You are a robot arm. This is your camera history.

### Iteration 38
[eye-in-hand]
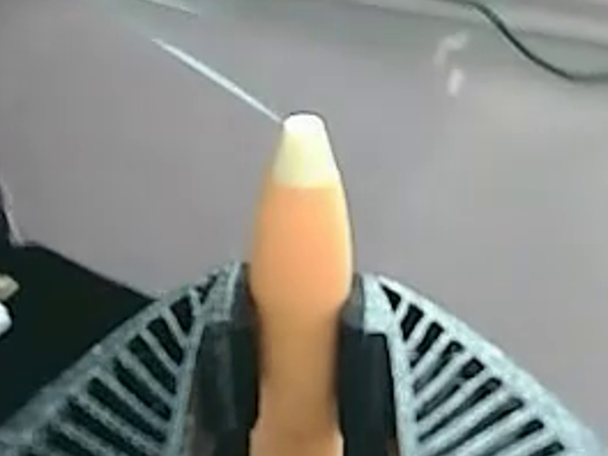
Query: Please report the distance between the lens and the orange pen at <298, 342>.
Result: I'd say 13.4 cm.
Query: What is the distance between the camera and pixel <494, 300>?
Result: Close to 51.9 cm.
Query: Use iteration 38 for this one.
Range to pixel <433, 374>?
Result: That's 11.5 cm.
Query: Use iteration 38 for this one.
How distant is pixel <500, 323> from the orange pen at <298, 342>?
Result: Approximately 40.3 cm.

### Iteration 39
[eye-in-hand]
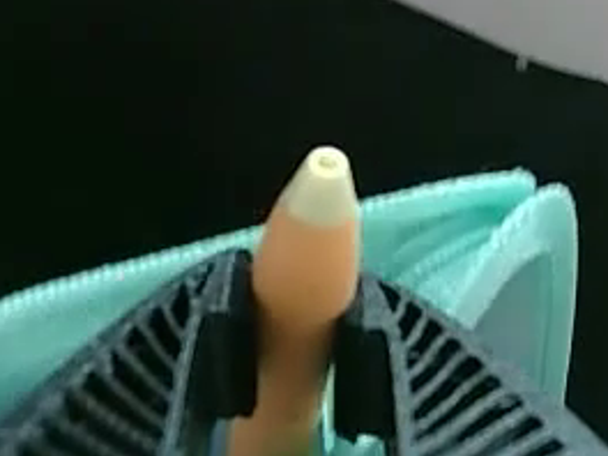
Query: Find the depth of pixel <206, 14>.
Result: 58.2 cm or so.

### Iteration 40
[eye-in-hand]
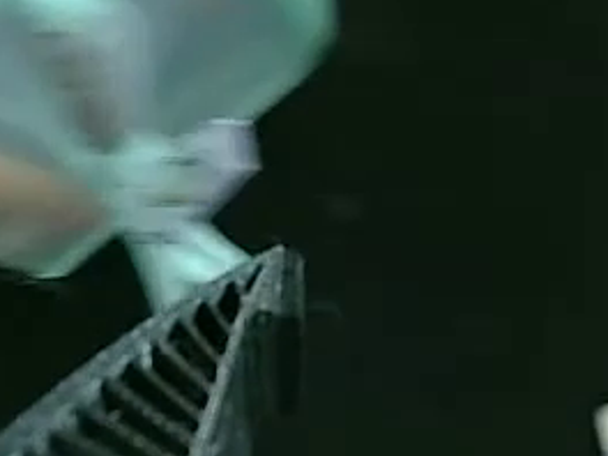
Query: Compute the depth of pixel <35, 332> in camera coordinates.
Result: Looks like 37.1 cm.
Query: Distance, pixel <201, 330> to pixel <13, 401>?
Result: roughly 25.2 cm
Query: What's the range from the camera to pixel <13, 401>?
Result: Somewhere near 36.0 cm.

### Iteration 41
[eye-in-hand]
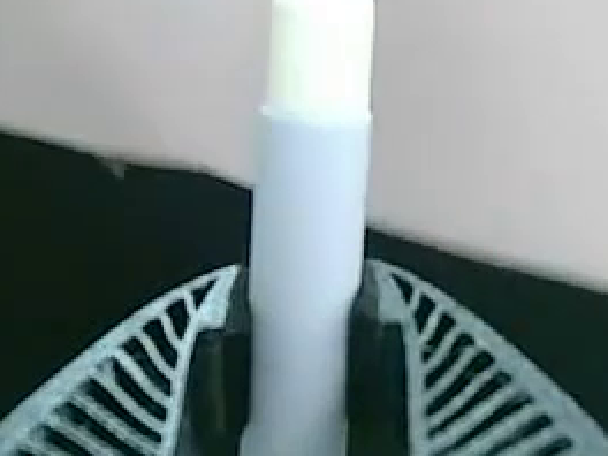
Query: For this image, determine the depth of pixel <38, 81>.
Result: Roughly 49.2 cm.
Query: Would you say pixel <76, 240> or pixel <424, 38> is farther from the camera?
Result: Pixel <76, 240>, I'd say.
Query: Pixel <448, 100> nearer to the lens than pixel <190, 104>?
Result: yes
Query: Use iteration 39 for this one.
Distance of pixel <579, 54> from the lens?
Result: Looks like 49.9 cm.

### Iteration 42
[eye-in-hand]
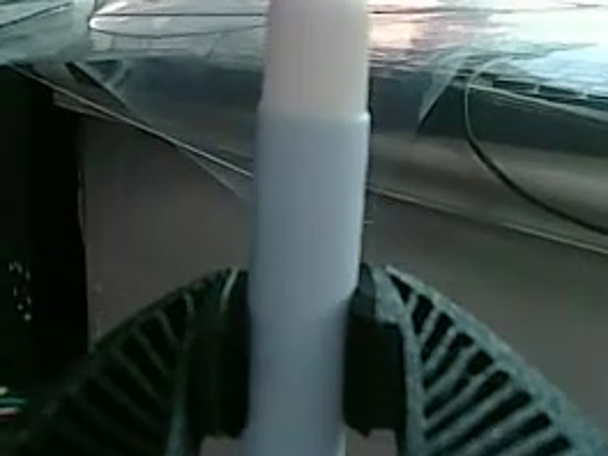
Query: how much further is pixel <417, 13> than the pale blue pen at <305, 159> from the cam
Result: 39.6 cm, approximately.

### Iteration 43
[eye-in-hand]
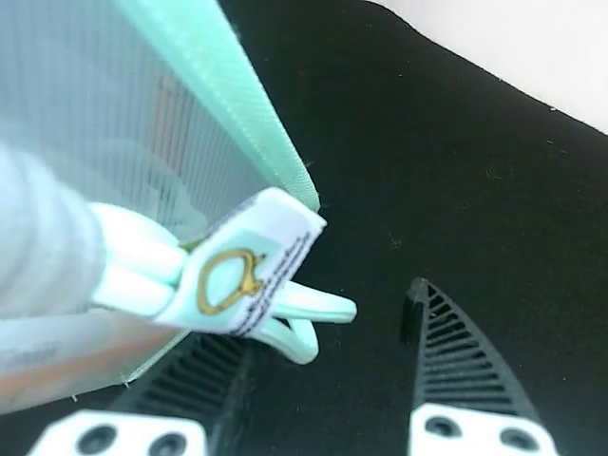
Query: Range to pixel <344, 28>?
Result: That's 33.3 cm.
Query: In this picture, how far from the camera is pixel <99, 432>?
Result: Approximately 7.3 cm.
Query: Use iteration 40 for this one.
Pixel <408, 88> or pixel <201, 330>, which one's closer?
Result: Pixel <201, 330> is nearer.
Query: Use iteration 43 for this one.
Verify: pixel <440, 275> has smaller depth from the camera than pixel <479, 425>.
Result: no
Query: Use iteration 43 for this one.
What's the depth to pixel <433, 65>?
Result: About 31.3 cm.
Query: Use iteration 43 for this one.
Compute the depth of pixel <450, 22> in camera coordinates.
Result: Close to 30.0 cm.
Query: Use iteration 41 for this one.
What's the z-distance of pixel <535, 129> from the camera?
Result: The depth is 37.2 cm.
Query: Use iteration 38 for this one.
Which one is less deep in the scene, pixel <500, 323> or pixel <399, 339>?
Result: Pixel <399, 339>, by the look of it.
